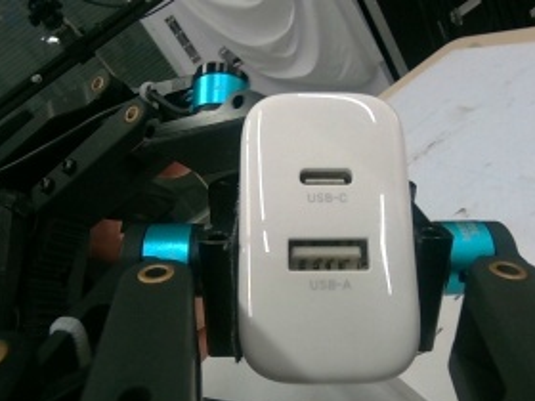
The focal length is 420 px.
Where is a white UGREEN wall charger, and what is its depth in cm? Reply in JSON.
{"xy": [327, 264], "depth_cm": 8.4}
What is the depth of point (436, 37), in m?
1.72
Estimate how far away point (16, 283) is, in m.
0.13
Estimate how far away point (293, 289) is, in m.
0.08
